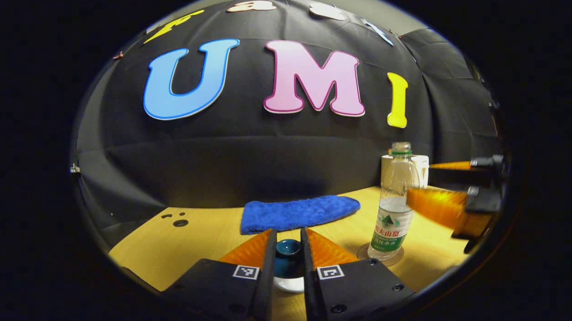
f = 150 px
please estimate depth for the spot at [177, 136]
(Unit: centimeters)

about 32.7 centimeters

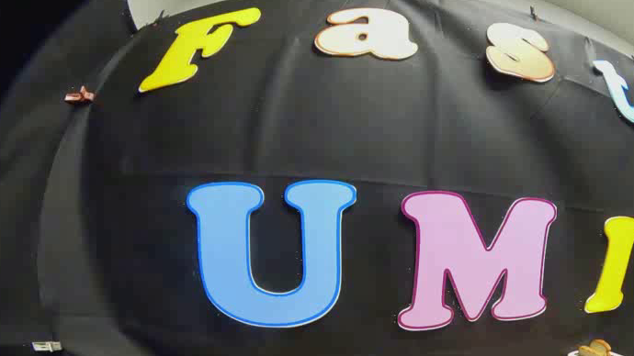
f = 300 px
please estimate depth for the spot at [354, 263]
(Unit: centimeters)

about 50.4 centimeters

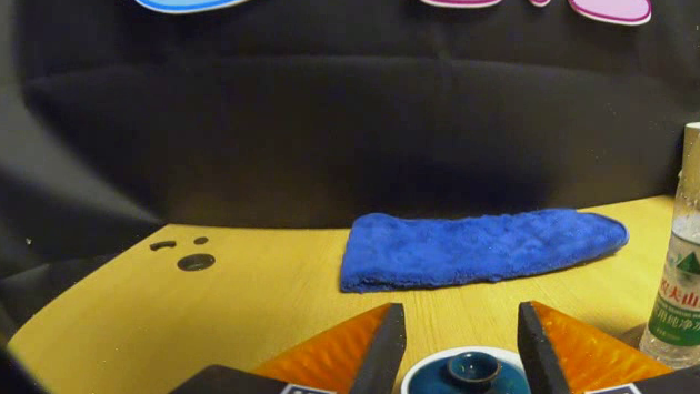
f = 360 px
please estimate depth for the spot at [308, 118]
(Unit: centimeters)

about 42.1 centimeters

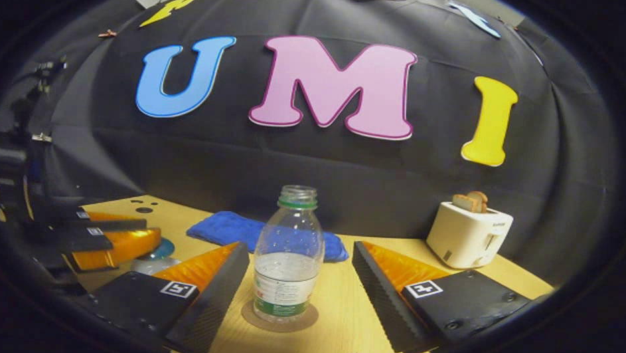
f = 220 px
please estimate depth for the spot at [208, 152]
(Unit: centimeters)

about 58.4 centimeters

